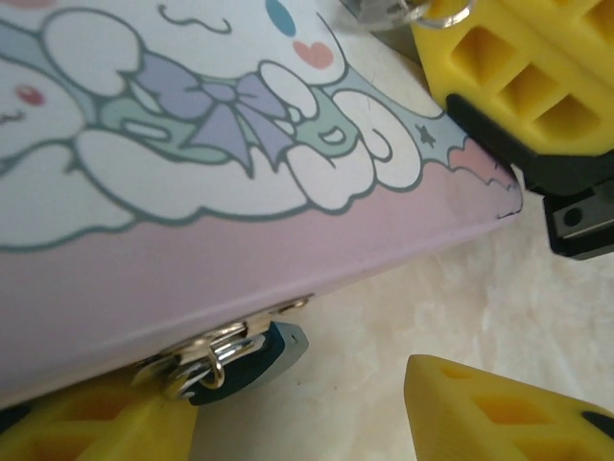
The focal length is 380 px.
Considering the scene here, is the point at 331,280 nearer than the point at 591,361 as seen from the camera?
Yes

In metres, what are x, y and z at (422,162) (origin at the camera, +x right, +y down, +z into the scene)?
(0.023, -0.014, 0.073)

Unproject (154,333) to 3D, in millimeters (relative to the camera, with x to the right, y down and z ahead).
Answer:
(-13, 9, 34)

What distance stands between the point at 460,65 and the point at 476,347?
14.8 centimetres

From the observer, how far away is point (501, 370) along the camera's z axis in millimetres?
189

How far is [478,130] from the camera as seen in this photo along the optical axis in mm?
88

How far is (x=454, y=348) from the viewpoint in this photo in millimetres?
174

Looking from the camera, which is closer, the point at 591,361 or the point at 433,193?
the point at 433,193

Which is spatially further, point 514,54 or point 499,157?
point 499,157

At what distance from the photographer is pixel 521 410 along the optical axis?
2.77 inches

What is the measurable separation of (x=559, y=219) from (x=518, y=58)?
0.228ft

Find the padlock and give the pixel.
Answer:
(245, 351)

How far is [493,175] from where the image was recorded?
9.0 cm

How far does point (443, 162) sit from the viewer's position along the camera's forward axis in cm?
7.7

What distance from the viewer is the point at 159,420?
6.8 centimetres

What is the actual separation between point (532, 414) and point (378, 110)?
62mm

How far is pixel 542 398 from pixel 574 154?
0.05 m

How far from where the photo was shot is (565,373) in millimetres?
225
